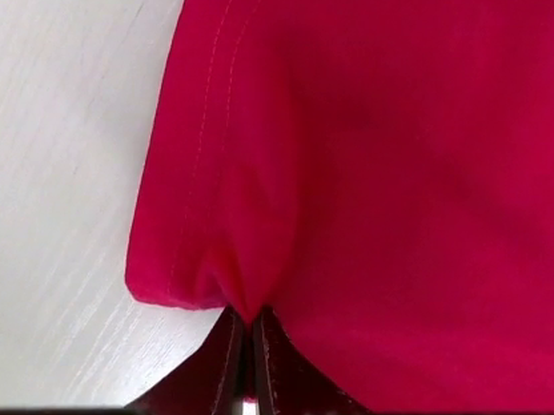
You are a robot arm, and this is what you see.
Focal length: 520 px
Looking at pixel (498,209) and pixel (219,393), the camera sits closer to pixel (219,393).
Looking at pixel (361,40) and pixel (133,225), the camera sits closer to pixel (361,40).
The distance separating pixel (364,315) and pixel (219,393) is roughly 6.9cm.
